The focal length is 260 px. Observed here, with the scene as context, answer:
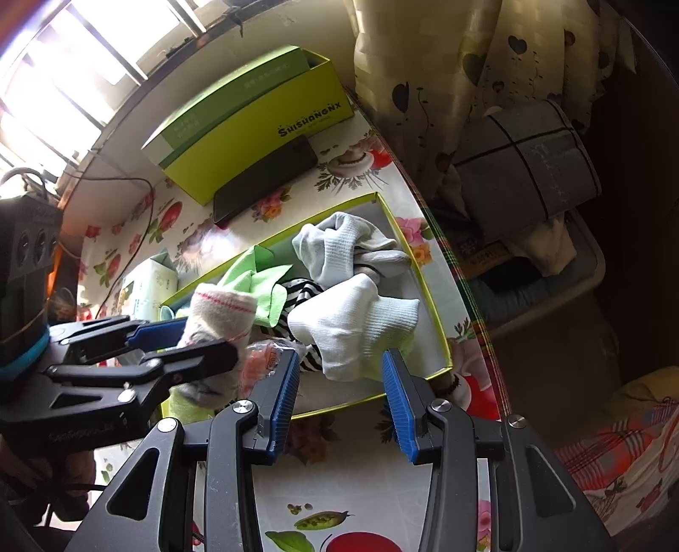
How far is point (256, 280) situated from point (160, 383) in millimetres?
126

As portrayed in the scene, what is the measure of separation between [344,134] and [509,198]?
1.010ft

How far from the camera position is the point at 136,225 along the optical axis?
1.531 ft

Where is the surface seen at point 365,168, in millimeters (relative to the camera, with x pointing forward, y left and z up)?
(267, -29, 133)

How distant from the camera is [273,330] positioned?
191 mm

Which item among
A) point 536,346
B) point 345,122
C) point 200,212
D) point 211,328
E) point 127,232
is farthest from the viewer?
point 536,346

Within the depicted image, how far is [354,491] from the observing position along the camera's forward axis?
16.1cm

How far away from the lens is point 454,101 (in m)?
0.251

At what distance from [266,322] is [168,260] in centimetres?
22.5

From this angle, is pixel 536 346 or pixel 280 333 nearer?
pixel 280 333

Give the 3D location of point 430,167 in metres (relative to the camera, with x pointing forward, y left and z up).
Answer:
(0.358, -0.141, 0.189)

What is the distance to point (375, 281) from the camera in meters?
0.170

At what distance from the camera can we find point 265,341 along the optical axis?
0.609ft

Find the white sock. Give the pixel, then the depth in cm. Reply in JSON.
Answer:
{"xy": [352, 327], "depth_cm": 15.1}

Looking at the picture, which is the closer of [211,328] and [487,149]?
[211,328]

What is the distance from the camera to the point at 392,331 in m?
0.151

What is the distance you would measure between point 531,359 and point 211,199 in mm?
822

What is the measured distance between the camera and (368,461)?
6.59 inches
